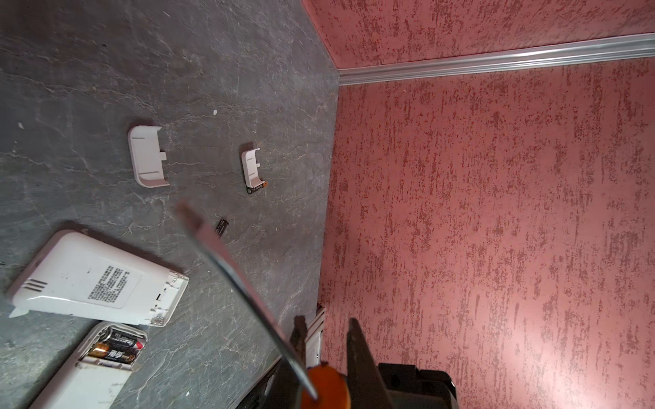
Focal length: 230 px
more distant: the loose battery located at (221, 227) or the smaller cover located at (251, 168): The smaller cover
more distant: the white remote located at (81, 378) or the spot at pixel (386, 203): The spot at pixel (386, 203)
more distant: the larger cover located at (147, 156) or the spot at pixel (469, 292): The spot at pixel (469, 292)
